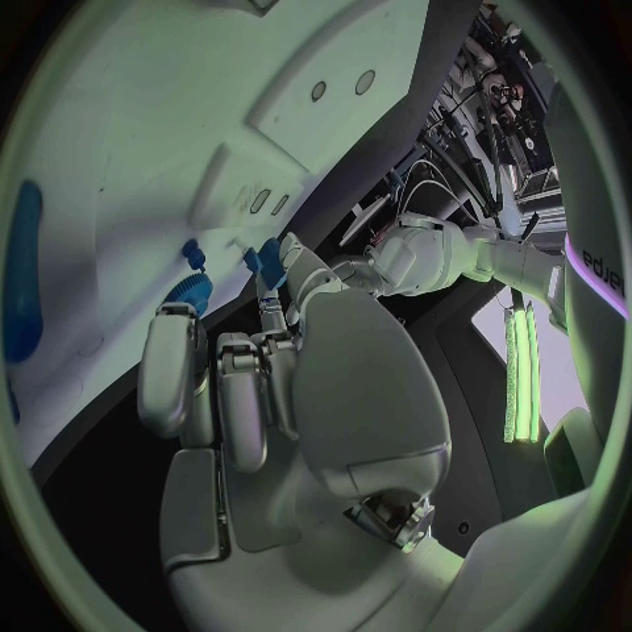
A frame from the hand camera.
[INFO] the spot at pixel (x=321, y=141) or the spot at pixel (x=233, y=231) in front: The spot at pixel (x=321, y=141)
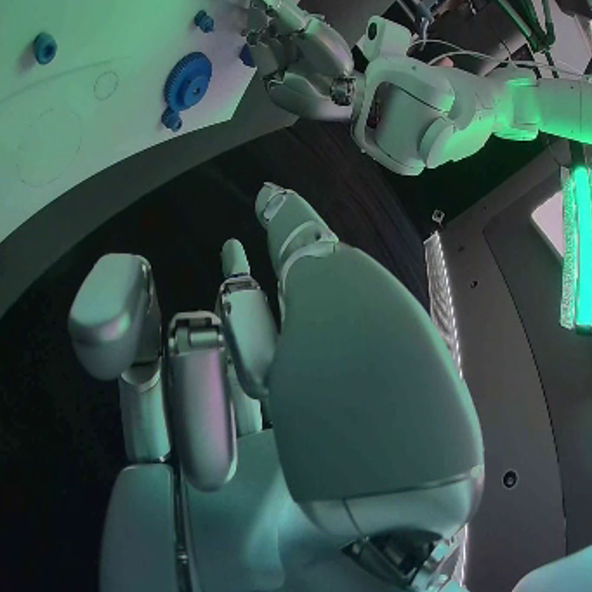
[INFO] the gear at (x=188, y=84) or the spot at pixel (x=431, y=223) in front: The gear at (x=188, y=84)
